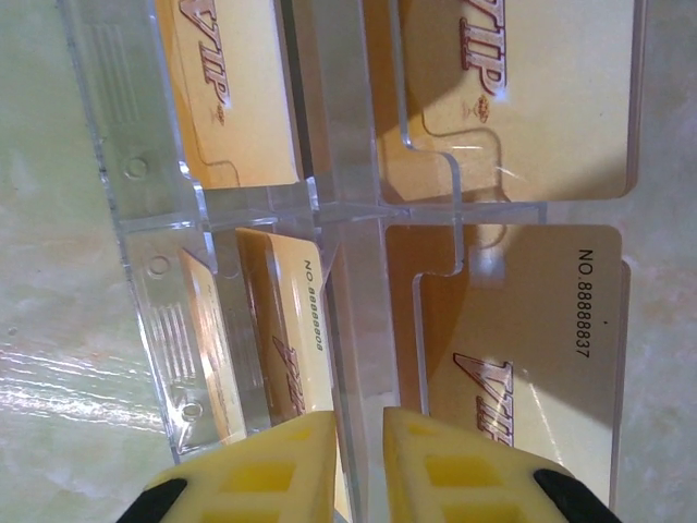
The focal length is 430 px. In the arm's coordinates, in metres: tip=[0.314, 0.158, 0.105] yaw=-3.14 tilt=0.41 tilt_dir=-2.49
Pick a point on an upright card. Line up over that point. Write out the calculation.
Upright card: pixel (298, 327)
Going straight down, the gripper lands at: (329, 381)
Error right in the image ≈ -0.006 m
Error up in the image ≈ 0.013 m
Image right, in the arm's axes = (cos(yaw), sin(yaw)) = (cos(-3.14), sin(-3.14)) = (-1.000, -0.002)
Image up, in the arm's axes = (-sin(yaw), cos(yaw)) = (0.002, -1.000)
Move = error right · image right + error up · image up = -0.006 · (-1.000, -0.002) + 0.013 · (0.002, -1.000) = (0.006, -0.013) m
Goal = tip + move = (0.314, 0.158) + (0.006, -0.013) = (0.320, 0.145) m
Distance to move = √(0.006² + (-0.013)²) = 0.014 m
Lined up already (within 0.02 m)? 0.014 < 0.02, so yes
